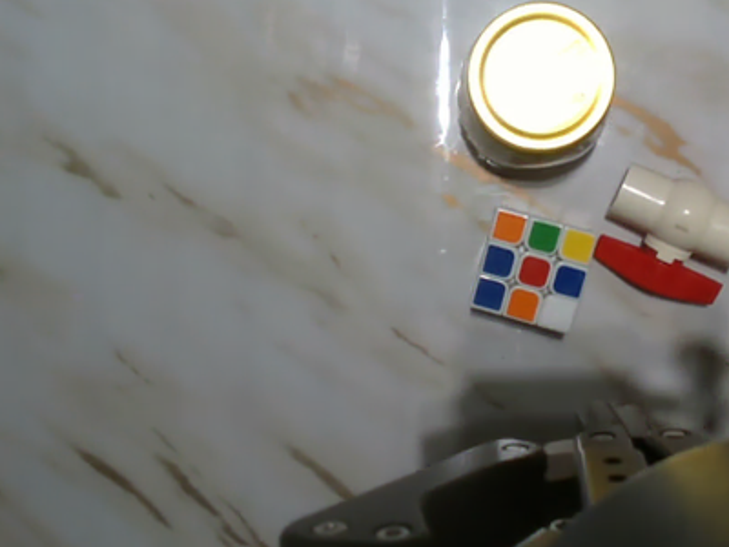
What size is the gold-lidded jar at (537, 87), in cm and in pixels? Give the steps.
True span ≈ 8.8 cm
Edges: (537, 2), (537, 172)
Span in the image = 172 - 2 = 170 px
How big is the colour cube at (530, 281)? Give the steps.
True span ≈ 5.3 cm
Edges: (519, 320), (547, 221)
Span in the image = sqrt((547 - 519)^2 + (320 - 221)^2) = 103 px
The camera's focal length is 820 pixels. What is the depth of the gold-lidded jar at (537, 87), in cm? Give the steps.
Distance from the camera = focal length * true span / span in the image = 820 * 8.8 / 170 = 42.4 cm
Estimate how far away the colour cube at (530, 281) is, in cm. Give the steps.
Distance from the camera = focal length * true span / span in the image = 820 * 5.3 / 103 = 42.2 cm
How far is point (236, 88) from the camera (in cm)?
48.2
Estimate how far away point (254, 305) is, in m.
0.485
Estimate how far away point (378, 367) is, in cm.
48.4
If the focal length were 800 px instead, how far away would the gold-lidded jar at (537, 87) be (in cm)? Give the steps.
Distance from the camera = focal length * true span / span in the image = 800 * 8.8 / 170 = 41.4 cm
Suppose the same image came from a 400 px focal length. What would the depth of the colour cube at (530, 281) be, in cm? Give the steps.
Distance from the camera = focal length * true span / span in the image = 400 * 5.3 / 103 = 20.6 cm
